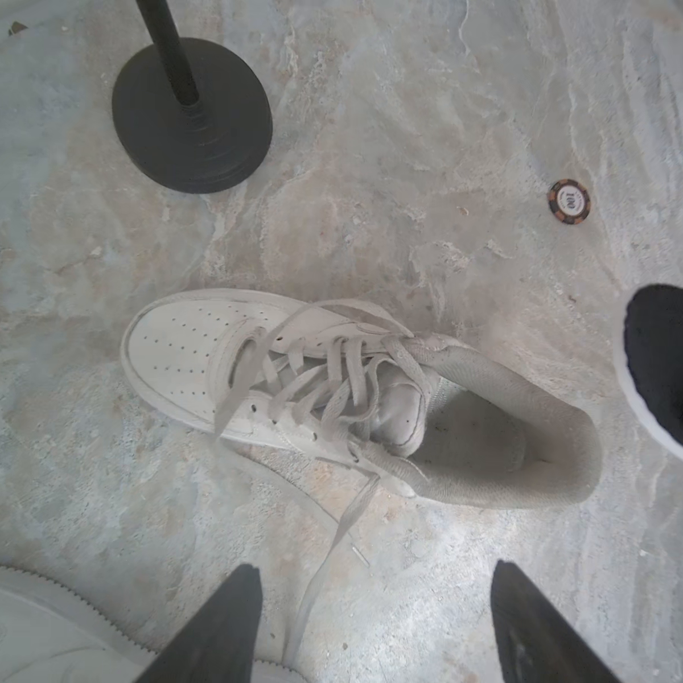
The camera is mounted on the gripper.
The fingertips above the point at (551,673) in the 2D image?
yes
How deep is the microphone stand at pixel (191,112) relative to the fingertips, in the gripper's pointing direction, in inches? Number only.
10.3
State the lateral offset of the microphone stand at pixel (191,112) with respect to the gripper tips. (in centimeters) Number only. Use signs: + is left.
+13.6
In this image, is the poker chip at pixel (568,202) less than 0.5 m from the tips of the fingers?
yes
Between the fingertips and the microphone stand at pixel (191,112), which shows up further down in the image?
the fingertips
